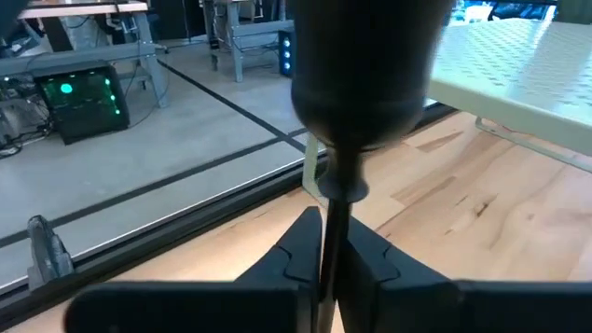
1. At what distance from the camera does the spot at pixel 431,175 appear?
A. 66.7 cm
B. 22.8 cm
C. 39.0 cm
D. 114.0 cm
C
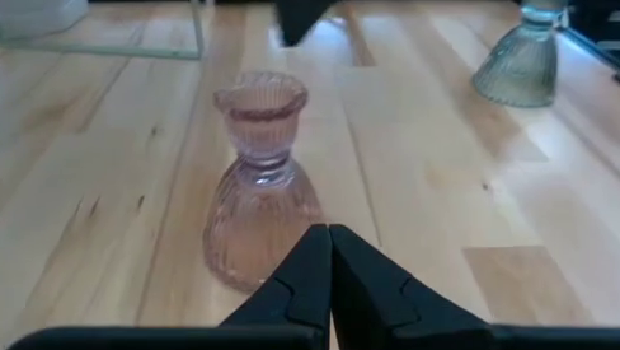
2. At what distance from the camera does the spot at pixel 203,148 appear?
A. 29.3 cm
B. 17.8 cm
A
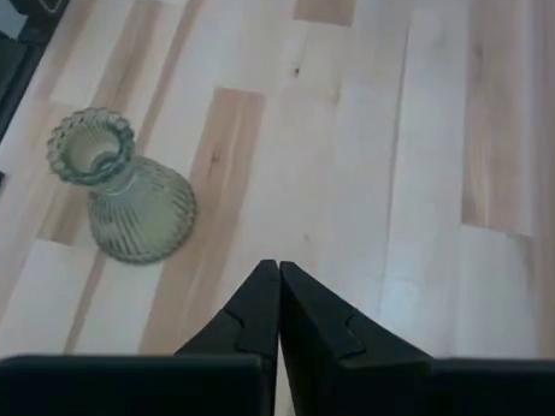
3. At what distance from the camera does the spot at pixel 89,262 appear?
A. 6.9 cm
B. 12.8 cm
C. 23.7 cm
C
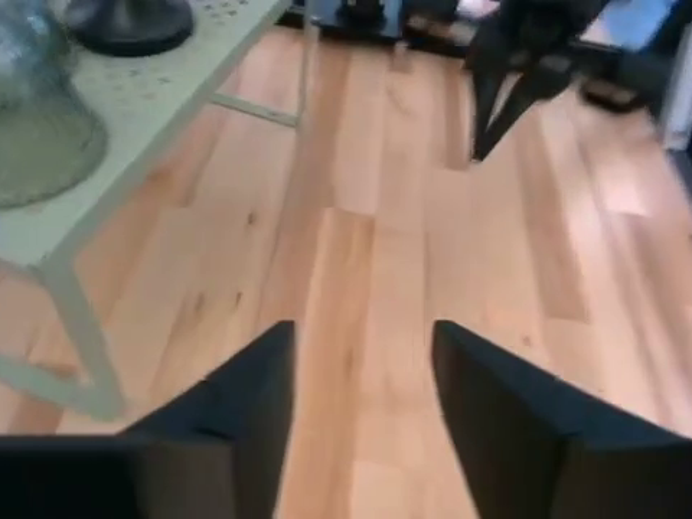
4. At what distance from the camera does the spot at pixel 366,113 appear?
A. 12.7 cm
B. 49.9 cm
C. 25.2 cm
B
